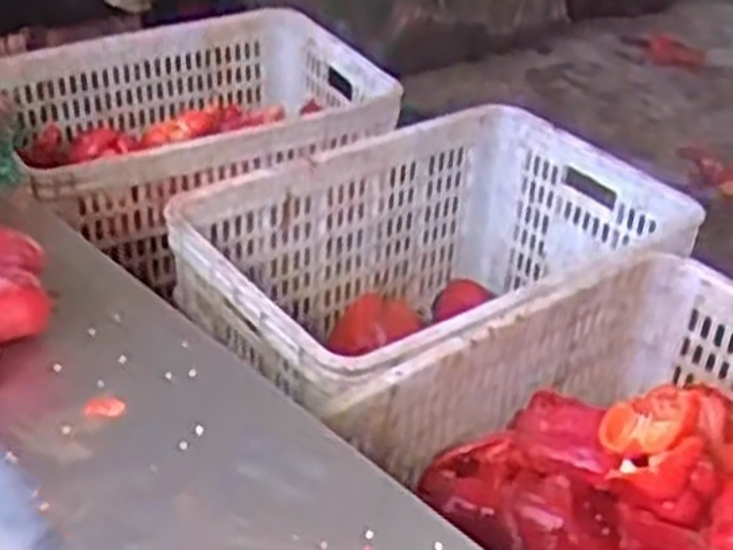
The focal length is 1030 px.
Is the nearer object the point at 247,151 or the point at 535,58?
the point at 247,151

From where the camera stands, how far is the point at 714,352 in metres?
1.07

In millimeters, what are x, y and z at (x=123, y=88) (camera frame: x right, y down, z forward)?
(-377, -289, 1592)

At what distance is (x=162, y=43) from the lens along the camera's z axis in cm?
152.4

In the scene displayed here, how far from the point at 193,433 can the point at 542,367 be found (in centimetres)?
49.3

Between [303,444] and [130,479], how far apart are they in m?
0.11

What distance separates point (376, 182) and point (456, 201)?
0.535 feet

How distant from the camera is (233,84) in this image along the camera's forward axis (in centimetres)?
166.4

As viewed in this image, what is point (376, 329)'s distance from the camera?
4.499 ft

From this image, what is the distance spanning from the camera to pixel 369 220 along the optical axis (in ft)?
4.36

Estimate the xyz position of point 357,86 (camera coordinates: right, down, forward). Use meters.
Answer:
(-0.013, -0.277, 1.517)

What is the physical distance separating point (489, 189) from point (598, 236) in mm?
161

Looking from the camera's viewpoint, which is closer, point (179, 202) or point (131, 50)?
point (179, 202)

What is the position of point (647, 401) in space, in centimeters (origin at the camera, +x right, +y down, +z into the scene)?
(23.8, 10.7, 87.2)

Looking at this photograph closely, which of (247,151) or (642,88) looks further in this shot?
(642,88)

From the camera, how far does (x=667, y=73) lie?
2486 mm

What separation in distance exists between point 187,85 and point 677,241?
848 millimetres

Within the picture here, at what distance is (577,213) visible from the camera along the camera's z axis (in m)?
1.33

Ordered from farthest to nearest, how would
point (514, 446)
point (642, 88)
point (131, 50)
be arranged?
point (642, 88), point (131, 50), point (514, 446)

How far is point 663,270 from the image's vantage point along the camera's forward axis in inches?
42.45

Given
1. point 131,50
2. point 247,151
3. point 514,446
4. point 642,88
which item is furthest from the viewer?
point 642,88

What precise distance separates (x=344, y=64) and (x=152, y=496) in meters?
0.99

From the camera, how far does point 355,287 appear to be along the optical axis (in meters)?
1.38
